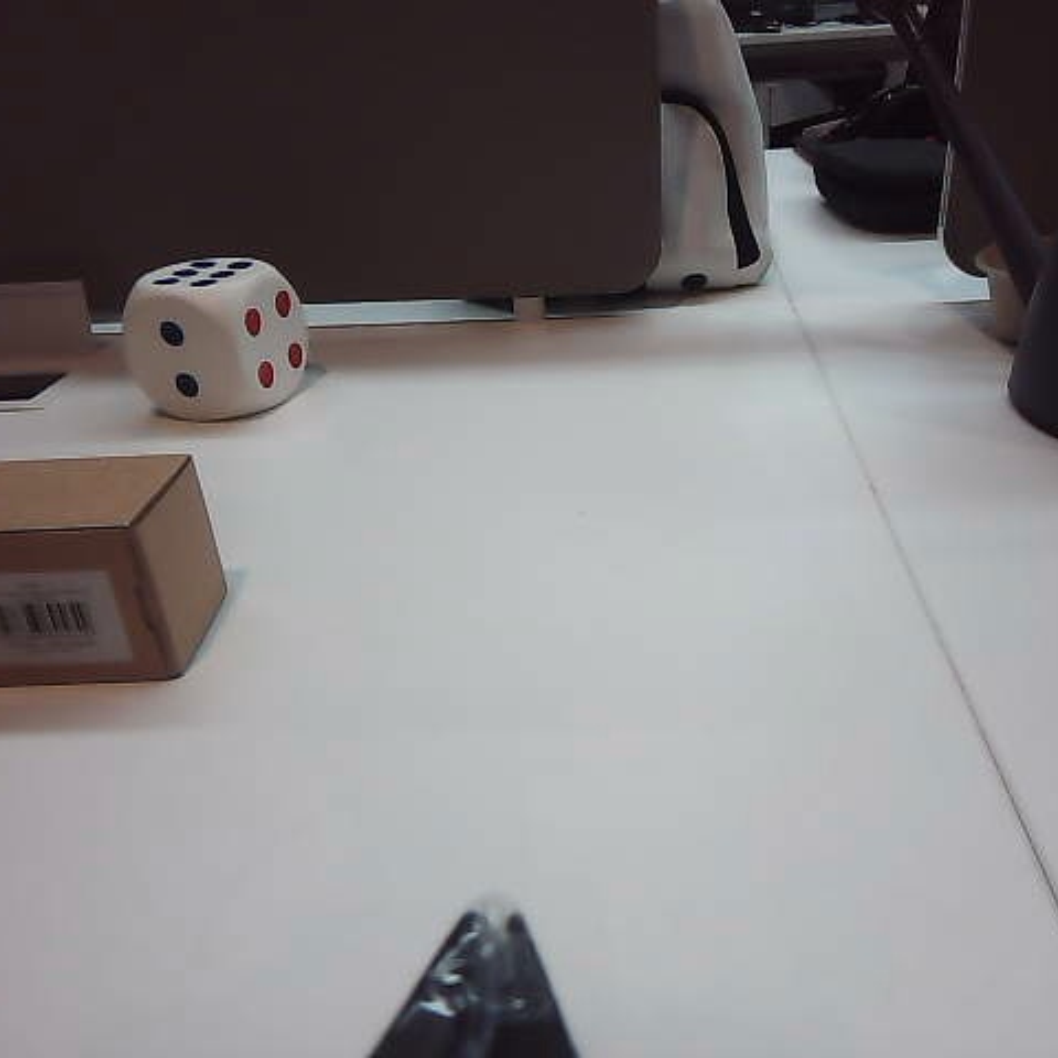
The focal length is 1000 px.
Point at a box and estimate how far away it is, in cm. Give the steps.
Location: (56, 571)
Opposite edges: (39, 462), (48, 682)
Size in pixels = √((48 - 39)² + (682 - 462)²) = 220 px
Actual size ≈ 8.8 cm
Depth = focal length · actual size / size in pixels = 1000 · 8.8 / 220 = 40.0 cm
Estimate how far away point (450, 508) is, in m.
0.502
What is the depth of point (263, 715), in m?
0.366
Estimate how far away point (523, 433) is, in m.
0.578
